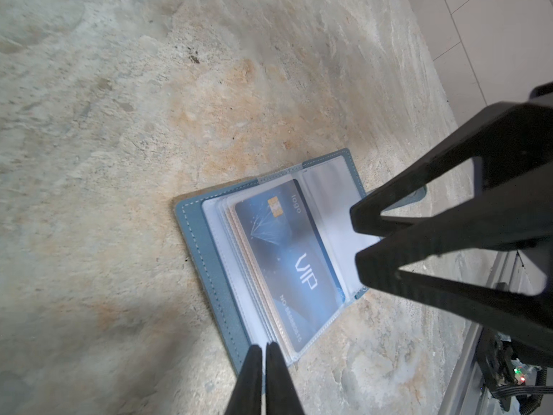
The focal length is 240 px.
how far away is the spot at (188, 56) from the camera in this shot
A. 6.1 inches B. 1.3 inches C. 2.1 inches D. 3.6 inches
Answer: A
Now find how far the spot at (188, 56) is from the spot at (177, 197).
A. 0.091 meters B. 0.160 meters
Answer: A
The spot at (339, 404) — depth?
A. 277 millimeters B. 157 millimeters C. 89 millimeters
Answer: B
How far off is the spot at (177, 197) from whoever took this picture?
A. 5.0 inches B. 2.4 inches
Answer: A
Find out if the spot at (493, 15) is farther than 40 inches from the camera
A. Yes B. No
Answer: B
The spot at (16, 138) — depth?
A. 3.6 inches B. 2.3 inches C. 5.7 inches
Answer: A
